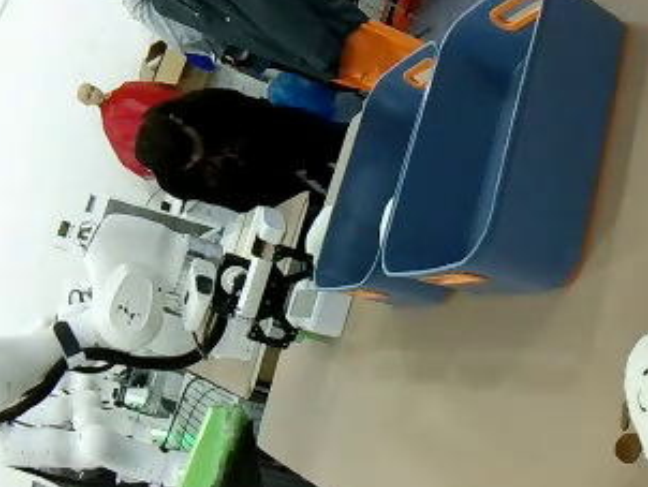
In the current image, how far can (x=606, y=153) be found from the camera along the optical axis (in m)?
0.605

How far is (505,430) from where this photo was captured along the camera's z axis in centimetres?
62.3

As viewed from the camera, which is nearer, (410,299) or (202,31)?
(410,299)

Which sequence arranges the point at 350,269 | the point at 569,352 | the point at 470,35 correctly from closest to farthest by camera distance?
the point at 569,352 → the point at 470,35 → the point at 350,269

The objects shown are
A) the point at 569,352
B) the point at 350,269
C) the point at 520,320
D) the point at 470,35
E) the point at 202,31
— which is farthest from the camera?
the point at 202,31

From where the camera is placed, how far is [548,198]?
0.580 metres

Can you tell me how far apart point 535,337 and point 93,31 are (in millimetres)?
5243

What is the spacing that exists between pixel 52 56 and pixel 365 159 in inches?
188.99

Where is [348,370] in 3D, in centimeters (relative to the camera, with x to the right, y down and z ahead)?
(3.0, 16.3, 99.6)

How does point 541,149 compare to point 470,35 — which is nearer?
point 541,149

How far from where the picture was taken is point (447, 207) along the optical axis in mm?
764

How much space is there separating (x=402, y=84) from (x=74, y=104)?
475.1 cm

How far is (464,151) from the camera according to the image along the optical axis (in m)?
0.777

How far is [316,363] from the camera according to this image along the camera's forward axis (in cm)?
112.4

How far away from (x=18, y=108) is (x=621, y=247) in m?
5.176

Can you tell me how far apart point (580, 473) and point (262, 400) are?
176.6cm

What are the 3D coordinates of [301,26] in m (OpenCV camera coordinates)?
(-0.074, -0.619, 2.179)

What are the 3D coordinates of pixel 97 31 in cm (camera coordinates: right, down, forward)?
(-165.3, -148.5, 529.2)

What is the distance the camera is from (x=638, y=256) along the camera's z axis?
53.1cm

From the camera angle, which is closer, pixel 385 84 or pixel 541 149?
pixel 541 149

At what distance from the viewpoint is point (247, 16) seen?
216.1cm

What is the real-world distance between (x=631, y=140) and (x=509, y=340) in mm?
203

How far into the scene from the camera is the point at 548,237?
581 mm
